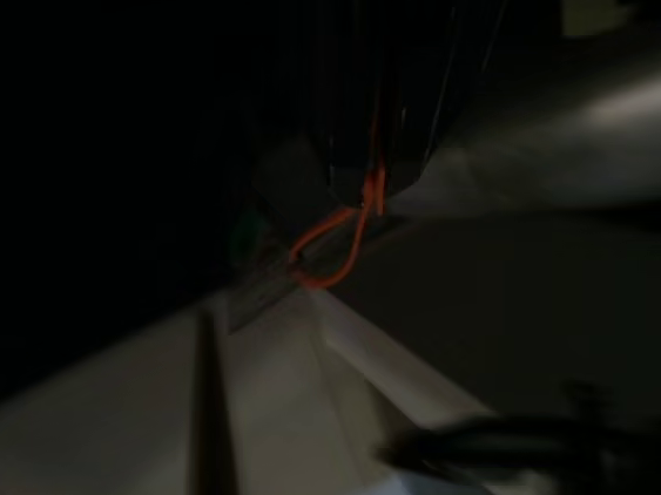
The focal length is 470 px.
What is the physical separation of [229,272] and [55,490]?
49.3 centimetres

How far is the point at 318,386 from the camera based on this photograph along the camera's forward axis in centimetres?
96.2

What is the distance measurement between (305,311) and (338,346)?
104mm

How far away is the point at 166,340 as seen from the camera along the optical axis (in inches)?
31.90

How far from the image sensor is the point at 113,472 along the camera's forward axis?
83.8 centimetres

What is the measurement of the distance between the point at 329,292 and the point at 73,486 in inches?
22.75

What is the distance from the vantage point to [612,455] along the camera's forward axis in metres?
0.256

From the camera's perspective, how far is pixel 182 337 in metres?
0.815

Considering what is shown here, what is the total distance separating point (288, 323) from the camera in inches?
35.18

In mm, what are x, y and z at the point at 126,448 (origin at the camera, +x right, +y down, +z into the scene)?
(-372, 366, 836)

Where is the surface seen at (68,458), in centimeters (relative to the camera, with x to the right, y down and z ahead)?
(-45.7, 36.8, 80.0)

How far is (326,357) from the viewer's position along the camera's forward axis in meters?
0.945

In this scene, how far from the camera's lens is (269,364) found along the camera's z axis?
90.7cm

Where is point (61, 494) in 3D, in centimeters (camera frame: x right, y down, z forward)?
(-47.7, 43.8, 81.2)

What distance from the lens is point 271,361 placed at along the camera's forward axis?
0.908 metres
